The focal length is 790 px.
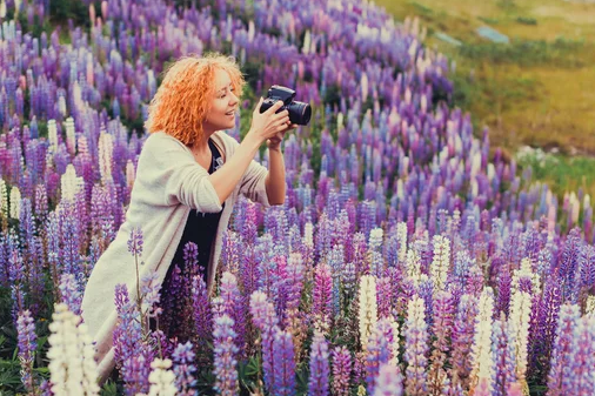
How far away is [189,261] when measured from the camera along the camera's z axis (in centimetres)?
411

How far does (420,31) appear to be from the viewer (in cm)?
1426

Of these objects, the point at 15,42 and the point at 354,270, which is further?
the point at 15,42

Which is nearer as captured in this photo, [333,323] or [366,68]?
[333,323]

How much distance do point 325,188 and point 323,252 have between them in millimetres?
2243

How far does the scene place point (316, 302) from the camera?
3866 millimetres

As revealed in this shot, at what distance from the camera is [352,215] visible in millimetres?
6479

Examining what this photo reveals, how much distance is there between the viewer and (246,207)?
5.83m

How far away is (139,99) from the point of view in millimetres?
8826

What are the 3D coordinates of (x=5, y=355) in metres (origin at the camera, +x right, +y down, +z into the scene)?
(-1.69, 0.91, 4.56)

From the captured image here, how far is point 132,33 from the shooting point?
1082 cm

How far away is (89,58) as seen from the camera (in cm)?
902

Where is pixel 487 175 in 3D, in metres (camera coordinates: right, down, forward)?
(2.25, -0.26, 9.38)

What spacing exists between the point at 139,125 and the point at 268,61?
2.82 metres

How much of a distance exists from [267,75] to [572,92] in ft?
16.6

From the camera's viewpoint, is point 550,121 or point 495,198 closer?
point 495,198

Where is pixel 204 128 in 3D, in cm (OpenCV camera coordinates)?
(-50, -37, 418)

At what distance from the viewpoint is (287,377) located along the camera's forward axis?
10.0 ft

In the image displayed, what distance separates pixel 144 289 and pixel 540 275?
2.50 metres

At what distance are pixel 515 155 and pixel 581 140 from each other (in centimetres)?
124

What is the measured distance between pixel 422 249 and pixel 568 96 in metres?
8.24

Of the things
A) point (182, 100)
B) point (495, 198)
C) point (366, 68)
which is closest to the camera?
point (182, 100)

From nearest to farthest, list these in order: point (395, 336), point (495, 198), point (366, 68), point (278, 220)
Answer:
point (395, 336) < point (278, 220) < point (495, 198) < point (366, 68)
